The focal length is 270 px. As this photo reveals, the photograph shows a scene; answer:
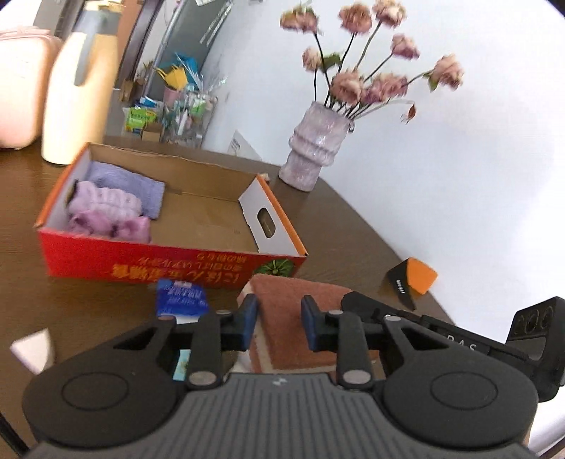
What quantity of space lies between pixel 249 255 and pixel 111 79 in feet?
1.363

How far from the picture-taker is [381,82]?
1.626ft

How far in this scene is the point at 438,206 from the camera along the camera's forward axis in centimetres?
60.5

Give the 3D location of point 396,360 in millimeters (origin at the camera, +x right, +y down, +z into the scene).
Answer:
(37, 39, 71)

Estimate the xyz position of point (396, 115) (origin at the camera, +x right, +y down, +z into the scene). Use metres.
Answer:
(0.359, -0.370, 0.699)

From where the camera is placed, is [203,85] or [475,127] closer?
[475,127]

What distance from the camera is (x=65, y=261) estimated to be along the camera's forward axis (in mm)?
209

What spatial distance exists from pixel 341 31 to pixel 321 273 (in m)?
1.071

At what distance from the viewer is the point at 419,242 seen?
65.4 cm

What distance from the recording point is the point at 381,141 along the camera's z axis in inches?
29.54

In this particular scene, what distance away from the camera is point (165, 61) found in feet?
7.234

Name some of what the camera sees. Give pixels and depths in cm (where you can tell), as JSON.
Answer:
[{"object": "folded terracotta-pink towel", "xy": [297, 317]}, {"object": "red cardboard box", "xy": [169, 262], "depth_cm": 26.7}]

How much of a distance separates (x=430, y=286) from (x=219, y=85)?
84.13 inches

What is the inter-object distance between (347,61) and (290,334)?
3.513 ft

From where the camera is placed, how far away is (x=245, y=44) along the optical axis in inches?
64.41

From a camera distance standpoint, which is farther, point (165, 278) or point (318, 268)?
point (318, 268)

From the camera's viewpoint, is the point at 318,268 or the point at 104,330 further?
the point at 318,268

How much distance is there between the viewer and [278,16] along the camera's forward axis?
1299 millimetres
